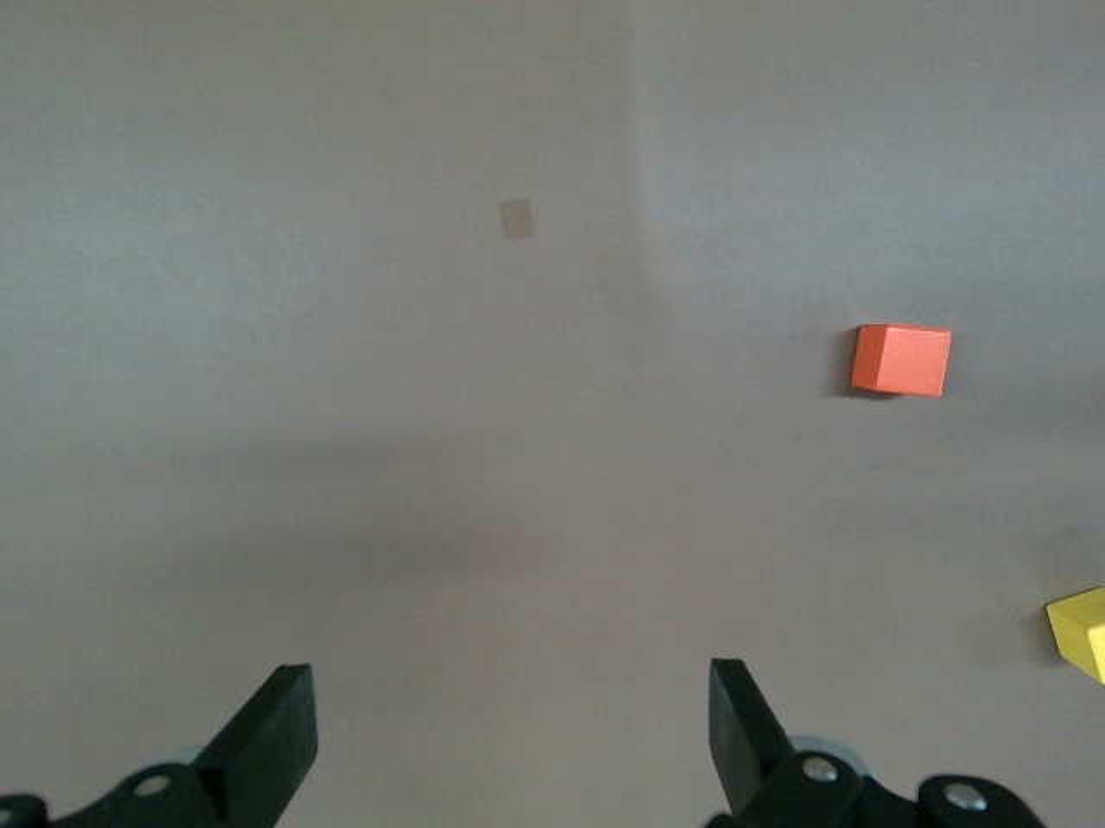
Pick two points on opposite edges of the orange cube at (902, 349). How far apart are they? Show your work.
Real size ≈ 4.9 cm
Edges: (897, 392), (905, 325)
Size in the image = √((905 − 897)² + (392 − 325)²) = 67 px
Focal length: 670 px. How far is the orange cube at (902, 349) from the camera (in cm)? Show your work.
Distance from the camera = focal length × real size / size in the image = 670 × 4.9 / 67 = 49.0 cm
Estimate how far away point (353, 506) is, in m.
0.56
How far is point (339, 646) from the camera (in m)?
0.58
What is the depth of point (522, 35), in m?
0.50
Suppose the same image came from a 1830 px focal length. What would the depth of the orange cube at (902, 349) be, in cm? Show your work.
Distance from the camera = focal length × real size / size in the image = 1830 × 4.9 / 67 = 133.8 cm
